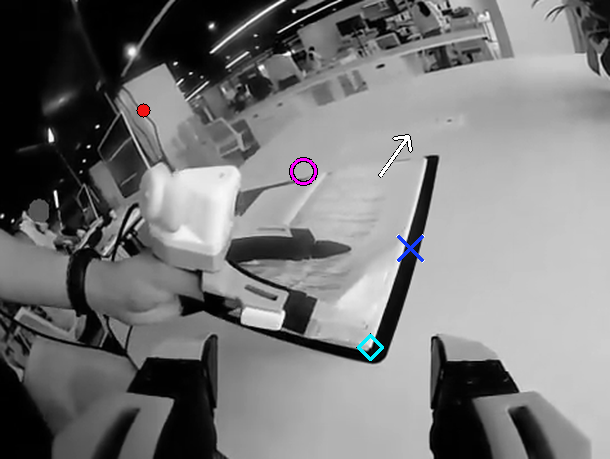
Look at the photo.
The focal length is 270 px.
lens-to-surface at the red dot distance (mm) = 3646
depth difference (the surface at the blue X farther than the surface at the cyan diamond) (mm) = 62
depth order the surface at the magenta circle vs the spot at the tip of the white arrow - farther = surface at the magenta circle
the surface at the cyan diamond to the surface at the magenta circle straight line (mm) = 456
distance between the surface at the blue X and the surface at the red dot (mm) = 4835
